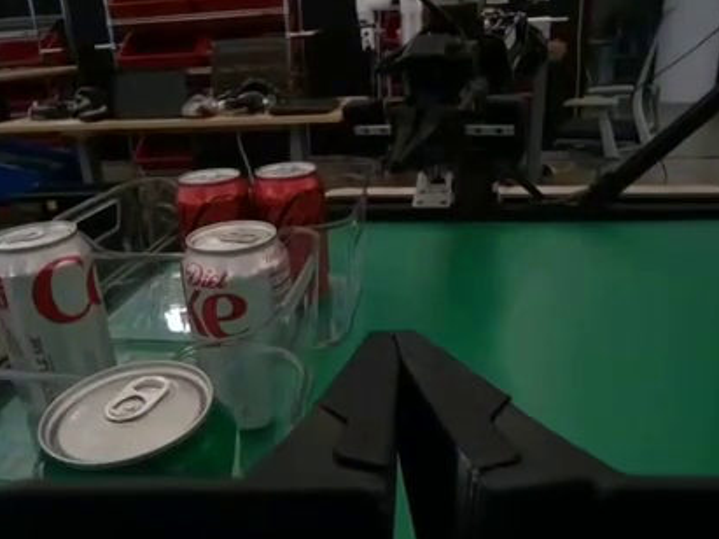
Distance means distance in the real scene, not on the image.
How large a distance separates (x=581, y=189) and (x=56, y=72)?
3.77 meters

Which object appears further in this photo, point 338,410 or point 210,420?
point 210,420

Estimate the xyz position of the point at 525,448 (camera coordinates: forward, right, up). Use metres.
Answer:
(0.063, 0.018, -0.020)

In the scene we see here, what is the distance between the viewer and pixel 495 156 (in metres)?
0.57

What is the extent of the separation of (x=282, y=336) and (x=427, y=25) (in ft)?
1.34

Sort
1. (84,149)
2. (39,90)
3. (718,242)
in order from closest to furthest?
(718,242) → (84,149) → (39,90)

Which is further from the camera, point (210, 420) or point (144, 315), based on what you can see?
point (144, 315)

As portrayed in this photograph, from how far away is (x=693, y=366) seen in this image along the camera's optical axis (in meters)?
0.42

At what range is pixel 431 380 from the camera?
83 mm

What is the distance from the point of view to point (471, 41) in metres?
0.56

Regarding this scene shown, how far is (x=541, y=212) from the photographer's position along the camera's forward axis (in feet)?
2.42

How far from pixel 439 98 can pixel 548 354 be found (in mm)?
276

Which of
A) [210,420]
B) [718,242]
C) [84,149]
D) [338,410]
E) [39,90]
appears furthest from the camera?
[39,90]

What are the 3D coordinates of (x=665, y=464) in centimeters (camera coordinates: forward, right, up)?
(33.1, 17.5, -11.2)

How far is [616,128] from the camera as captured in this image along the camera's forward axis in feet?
9.88

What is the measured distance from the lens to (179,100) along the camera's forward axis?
2.64 m

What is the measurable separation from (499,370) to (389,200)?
42.9 centimetres

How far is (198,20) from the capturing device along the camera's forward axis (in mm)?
3503

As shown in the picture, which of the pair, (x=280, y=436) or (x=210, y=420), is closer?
(x=210, y=420)

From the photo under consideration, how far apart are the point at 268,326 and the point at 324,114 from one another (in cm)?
222.1

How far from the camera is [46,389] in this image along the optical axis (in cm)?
36.8

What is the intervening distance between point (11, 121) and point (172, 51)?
111.0 cm

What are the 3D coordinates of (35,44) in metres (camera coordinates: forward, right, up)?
(3.980, -2.361, 1.639)
